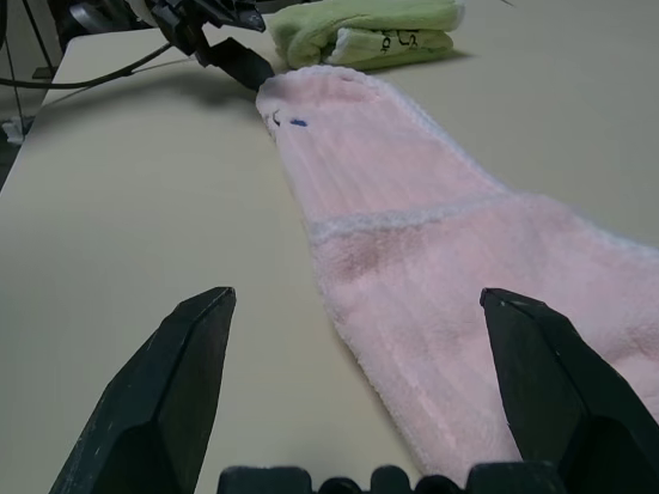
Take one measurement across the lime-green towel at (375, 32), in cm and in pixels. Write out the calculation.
Physical span ≈ 17.8 cm
Edge pixels: (270, 32), (446, 32)
Span in pixels = 446 − 270 = 176 px
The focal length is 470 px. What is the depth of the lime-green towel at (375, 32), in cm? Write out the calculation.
Depth = focal length × physical span ÷ span in pixels = 470 × 17.8 ÷ 176 = 47.5 cm
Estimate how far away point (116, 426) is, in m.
0.075
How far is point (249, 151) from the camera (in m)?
0.338
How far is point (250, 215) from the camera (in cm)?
27.5
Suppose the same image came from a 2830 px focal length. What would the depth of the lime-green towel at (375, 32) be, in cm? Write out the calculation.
Depth = focal length × physical span ÷ span in pixels = 2830 × 17.8 ÷ 176 = 286.2 cm
